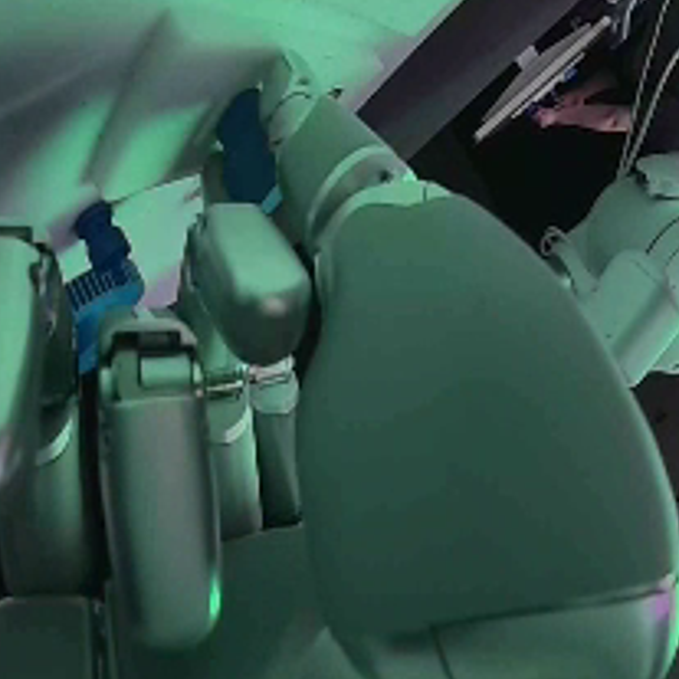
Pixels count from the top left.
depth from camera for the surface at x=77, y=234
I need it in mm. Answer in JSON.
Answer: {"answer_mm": 128}
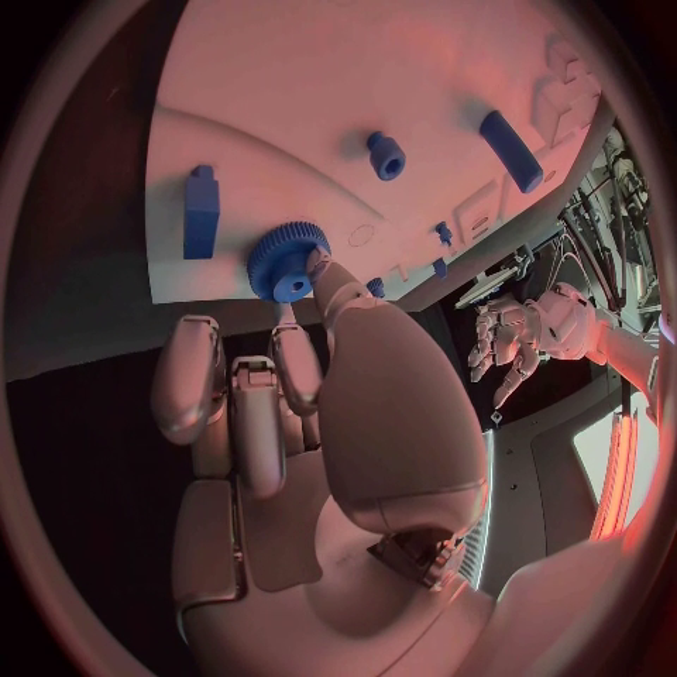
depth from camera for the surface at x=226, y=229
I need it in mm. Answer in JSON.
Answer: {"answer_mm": 88}
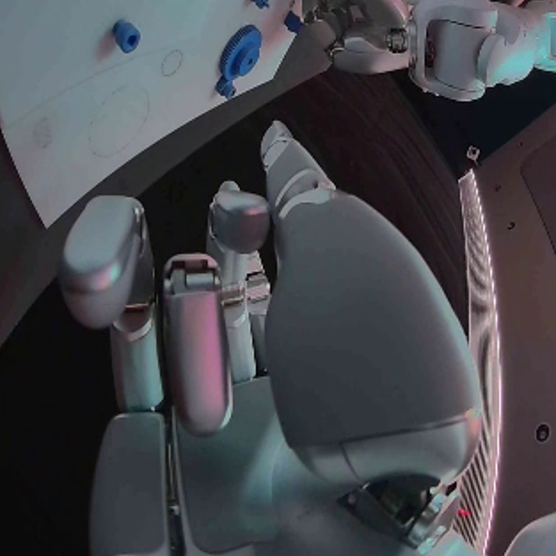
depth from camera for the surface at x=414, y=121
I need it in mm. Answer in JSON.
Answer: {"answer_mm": 1970}
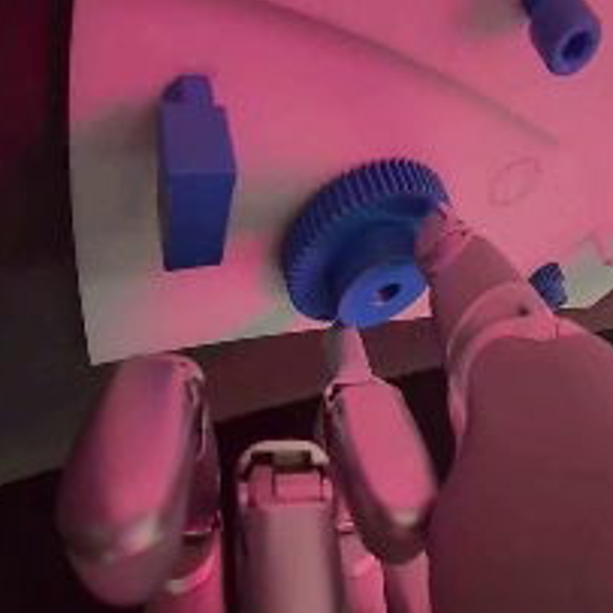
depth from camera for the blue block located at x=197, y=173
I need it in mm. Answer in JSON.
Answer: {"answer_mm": 74}
